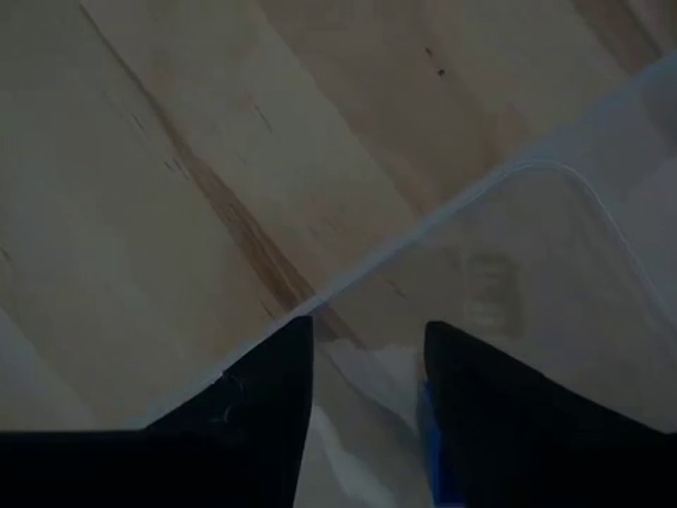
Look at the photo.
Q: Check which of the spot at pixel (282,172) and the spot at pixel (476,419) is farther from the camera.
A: the spot at pixel (282,172)
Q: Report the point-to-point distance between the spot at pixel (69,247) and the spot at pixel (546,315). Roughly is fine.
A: 17 cm
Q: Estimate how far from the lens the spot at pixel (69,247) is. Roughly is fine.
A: 16 cm
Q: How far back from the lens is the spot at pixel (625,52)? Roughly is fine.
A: 15 cm
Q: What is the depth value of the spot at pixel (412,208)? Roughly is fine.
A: 16 cm
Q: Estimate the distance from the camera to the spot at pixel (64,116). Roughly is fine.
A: 16 cm
